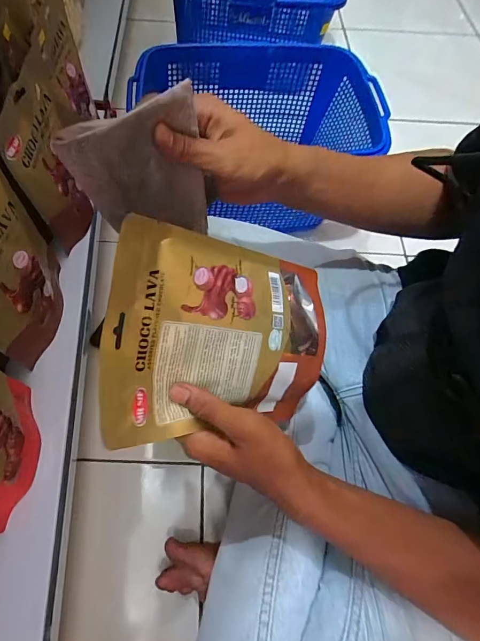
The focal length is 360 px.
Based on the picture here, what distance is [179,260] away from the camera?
285mm

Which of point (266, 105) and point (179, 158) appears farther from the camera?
point (266, 105)

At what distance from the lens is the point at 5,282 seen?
0.35 m

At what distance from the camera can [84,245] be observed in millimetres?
540

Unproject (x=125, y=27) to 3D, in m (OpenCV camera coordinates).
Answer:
(-0.354, -0.896, 1.015)

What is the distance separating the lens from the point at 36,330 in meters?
0.43

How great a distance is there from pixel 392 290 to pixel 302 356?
22.5 centimetres

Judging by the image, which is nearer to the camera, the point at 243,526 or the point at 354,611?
the point at 354,611

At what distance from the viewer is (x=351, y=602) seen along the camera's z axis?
1.041 ft

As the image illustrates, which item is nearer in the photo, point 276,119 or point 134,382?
point 134,382

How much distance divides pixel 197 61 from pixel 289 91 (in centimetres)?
19.8

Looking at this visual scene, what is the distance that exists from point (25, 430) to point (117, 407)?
0.25m

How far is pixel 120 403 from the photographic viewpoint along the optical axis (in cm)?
26.3

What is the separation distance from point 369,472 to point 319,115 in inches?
26.57

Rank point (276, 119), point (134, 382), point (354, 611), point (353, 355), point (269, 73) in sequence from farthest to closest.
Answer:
point (276, 119)
point (269, 73)
point (353, 355)
point (354, 611)
point (134, 382)

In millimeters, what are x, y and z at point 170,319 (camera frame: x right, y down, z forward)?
(-60, -2, 288)

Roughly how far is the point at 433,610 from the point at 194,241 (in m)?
0.35

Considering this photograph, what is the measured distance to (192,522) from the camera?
57.1 cm

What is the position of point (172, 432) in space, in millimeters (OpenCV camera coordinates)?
(-57, 89, 287)

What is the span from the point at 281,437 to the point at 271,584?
0.435 feet

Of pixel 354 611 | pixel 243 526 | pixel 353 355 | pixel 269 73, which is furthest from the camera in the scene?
pixel 269 73

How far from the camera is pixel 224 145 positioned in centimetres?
29.5

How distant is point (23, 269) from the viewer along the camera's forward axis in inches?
14.97
